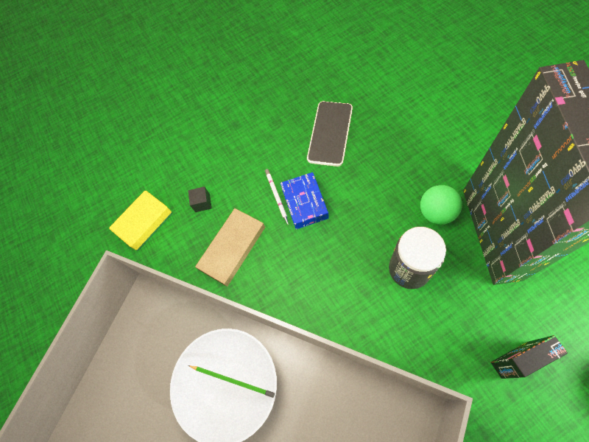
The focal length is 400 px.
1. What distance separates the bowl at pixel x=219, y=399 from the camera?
About 670 mm from the camera.
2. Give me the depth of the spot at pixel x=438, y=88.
Close to 872 mm.
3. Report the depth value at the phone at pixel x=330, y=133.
846 mm from the camera.
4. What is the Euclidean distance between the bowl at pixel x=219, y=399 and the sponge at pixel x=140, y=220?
The distance is about 367 mm.
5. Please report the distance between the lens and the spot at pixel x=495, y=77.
It's about 866 mm away.
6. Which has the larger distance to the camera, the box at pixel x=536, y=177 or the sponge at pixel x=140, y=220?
The sponge is the farther one.
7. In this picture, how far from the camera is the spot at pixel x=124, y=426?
Roughly 673 mm.
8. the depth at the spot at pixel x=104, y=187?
It's about 865 mm away.
